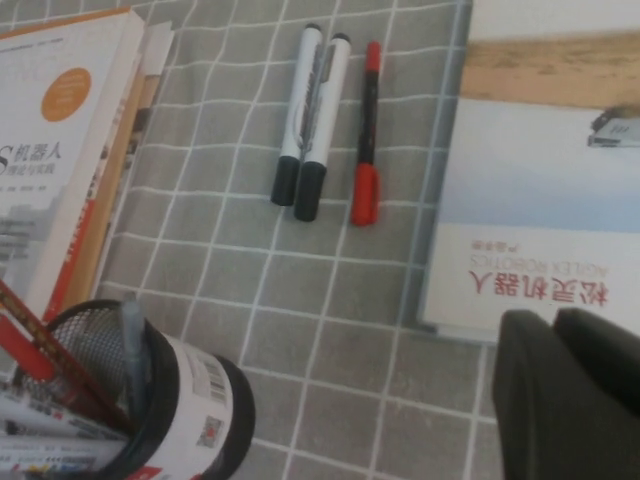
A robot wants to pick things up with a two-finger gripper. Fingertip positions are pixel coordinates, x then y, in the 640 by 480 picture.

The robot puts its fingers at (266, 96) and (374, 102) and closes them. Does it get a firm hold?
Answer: Yes

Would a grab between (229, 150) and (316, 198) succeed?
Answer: No

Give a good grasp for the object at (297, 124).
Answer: [[277, 121], [353, 116]]

